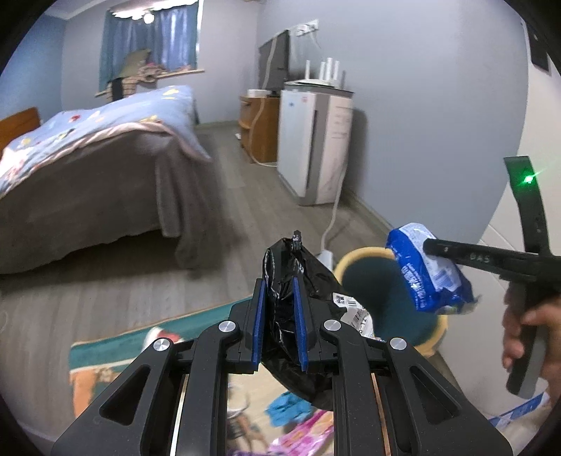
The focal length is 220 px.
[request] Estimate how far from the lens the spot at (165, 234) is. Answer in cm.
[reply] About 60.5 centimetres.
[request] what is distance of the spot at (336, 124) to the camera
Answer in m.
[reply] Roughly 0.870 metres from the viewpoint.
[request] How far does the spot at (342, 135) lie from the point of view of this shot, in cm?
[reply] That's 91.6 centimetres.
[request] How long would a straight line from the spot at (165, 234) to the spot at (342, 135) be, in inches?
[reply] ~33.6 inches
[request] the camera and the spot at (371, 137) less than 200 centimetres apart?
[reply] yes
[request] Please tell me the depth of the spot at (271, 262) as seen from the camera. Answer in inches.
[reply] Looks like 5.2 inches.
